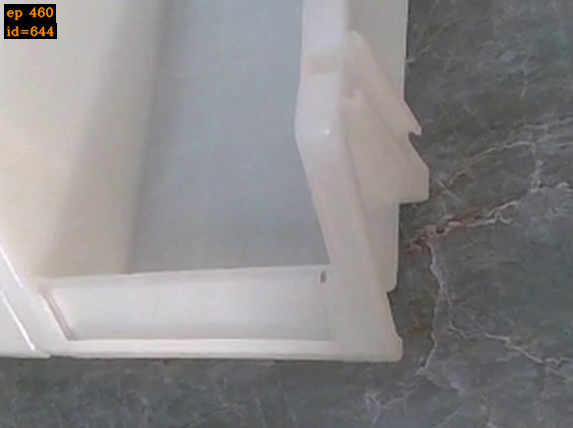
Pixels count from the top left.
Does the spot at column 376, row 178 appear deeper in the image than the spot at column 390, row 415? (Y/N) N.
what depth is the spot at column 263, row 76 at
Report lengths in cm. The spot at column 263, row 76 sits about 27.2 cm away.
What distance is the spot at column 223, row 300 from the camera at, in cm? I'd estimate 20.0 cm.
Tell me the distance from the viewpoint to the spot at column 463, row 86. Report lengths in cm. Estimated at 23.7 cm.
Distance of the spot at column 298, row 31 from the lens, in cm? It's about 27.1 cm away.
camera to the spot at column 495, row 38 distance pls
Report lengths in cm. It's about 23.8 cm away.
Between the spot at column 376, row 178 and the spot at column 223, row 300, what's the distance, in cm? They're about 5.3 cm apart.
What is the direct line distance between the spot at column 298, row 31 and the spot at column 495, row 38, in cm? Close to 7.0 cm.
